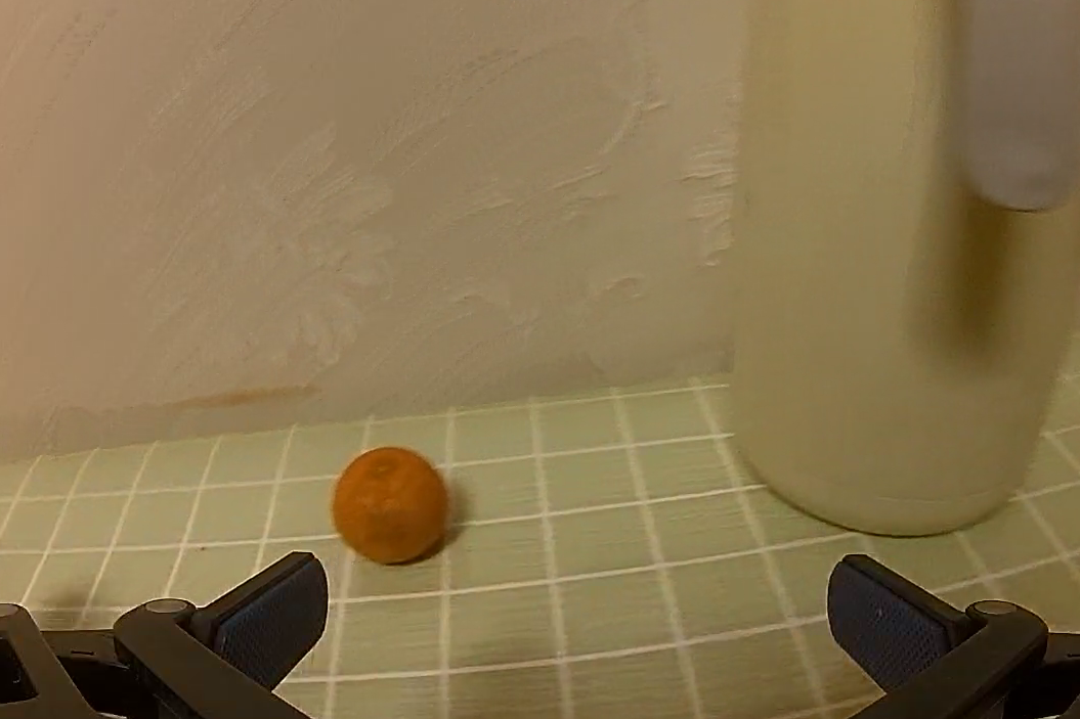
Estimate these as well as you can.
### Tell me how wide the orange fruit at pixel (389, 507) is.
1.6 in

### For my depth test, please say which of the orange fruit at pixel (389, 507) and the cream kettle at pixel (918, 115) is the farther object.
the orange fruit

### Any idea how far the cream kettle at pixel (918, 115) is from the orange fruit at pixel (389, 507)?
8.2 in

